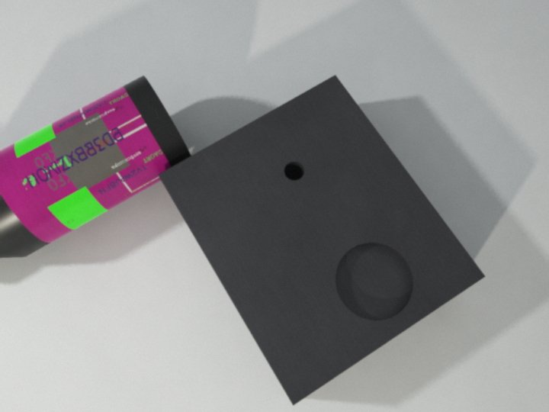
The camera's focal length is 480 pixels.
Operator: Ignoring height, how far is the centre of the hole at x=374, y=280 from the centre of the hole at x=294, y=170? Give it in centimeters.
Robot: 8
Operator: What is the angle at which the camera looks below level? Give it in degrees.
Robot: 74
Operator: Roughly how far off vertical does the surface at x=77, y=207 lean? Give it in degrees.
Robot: 23
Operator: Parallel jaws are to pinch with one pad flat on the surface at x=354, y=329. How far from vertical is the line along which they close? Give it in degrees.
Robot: 0
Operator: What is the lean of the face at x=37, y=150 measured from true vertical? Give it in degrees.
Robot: 80
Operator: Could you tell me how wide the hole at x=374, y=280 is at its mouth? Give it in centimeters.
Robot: 5
